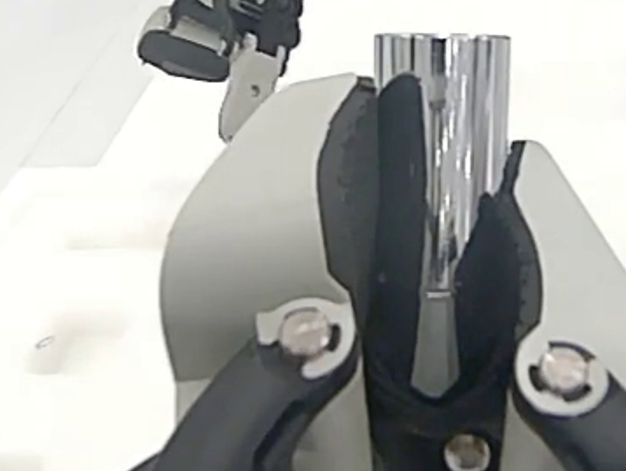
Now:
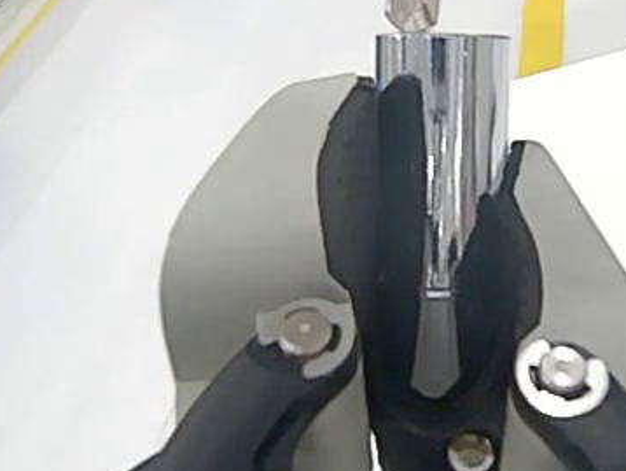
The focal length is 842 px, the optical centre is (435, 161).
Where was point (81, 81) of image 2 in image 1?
out of view
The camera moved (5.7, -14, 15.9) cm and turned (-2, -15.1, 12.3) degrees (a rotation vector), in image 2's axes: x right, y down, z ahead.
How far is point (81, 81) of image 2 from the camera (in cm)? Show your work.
In image 1: out of view, so can't triangulate
Depth: about 290.4 cm
